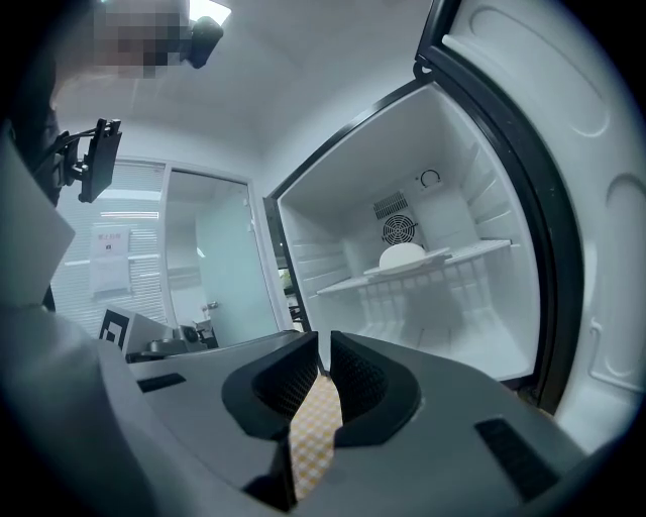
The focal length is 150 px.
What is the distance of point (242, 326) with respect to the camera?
124.9cm

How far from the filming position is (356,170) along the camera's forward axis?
29.5 cm

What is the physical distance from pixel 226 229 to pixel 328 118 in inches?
58.84

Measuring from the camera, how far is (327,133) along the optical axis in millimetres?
1208

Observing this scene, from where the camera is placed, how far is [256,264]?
1.545 m

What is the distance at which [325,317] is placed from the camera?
34.1 centimetres

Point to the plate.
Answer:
(434,253)

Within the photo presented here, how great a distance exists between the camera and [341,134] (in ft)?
0.714

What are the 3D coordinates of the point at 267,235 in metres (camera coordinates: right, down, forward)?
(-0.622, -0.250, 1.675)

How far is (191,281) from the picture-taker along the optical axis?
102.7 cm

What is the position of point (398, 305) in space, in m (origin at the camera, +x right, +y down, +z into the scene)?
(0.207, 0.131, 0.387)

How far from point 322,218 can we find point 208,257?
1.271 m

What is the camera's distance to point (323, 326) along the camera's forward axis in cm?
33.1

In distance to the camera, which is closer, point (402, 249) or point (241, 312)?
point (402, 249)

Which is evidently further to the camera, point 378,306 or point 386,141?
point 378,306

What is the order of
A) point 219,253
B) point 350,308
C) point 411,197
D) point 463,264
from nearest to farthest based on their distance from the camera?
point 463,264, point 411,197, point 350,308, point 219,253

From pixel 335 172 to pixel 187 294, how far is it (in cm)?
138.3

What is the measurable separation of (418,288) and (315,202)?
1.133 ft
